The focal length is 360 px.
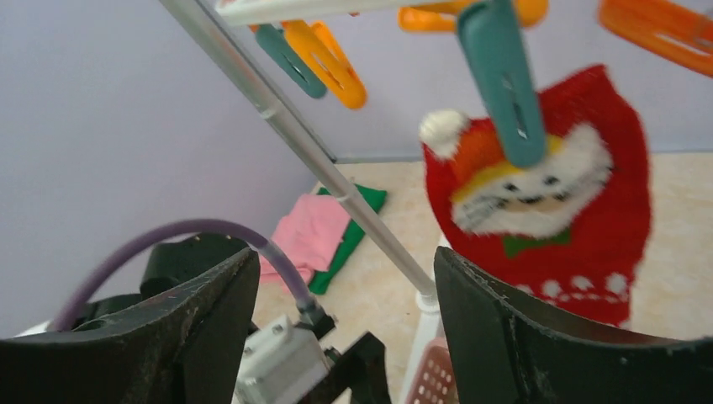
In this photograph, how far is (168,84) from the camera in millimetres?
739

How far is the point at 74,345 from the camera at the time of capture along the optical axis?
51mm

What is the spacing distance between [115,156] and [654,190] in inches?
34.52

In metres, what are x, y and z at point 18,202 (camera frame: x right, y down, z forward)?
(-0.563, -0.003, 0.597)

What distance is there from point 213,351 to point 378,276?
55.0 centimetres

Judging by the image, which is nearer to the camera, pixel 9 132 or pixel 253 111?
pixel 9 132

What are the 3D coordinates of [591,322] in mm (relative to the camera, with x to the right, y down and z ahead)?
(50, 25, 77)

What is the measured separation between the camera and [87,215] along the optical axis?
662 millimetres

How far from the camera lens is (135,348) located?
6.4 centimetres

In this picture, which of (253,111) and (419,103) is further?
(253,111)

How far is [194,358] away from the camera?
87mm

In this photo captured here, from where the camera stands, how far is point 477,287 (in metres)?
0.101

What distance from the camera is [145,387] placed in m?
0.067

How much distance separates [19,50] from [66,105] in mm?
96

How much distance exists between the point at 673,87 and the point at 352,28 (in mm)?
470

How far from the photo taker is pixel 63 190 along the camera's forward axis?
2.088 ft

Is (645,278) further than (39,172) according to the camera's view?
No
